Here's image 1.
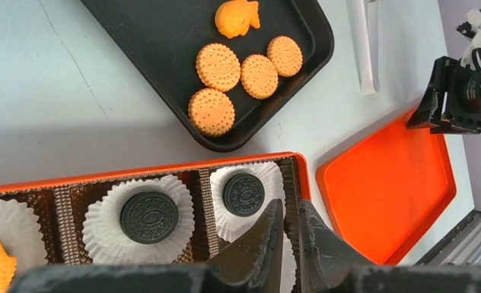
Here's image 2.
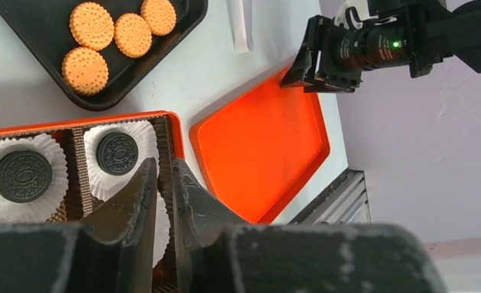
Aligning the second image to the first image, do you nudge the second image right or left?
Right.

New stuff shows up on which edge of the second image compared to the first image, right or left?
Right.

